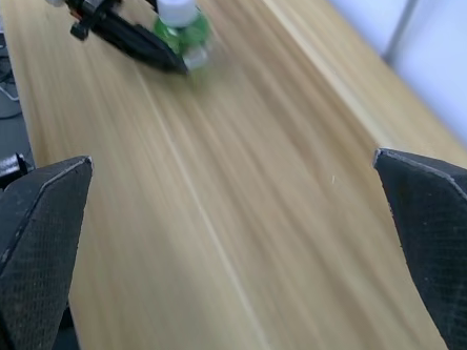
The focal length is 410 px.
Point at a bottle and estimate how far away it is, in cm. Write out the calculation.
Location: (183, 25)
Edge pixels: (153, 28), (197, 7)
Span in pixels = √((197 − 153)² + (28 − 7)²) = 49 px
Real span ≈ 3.8 cm
Distance = focal length × real span / span in pixels = 410 × 3.8 / 49 = 31.8 cm
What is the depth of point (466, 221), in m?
0.070
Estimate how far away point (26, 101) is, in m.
0.327
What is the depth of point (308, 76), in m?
0.322
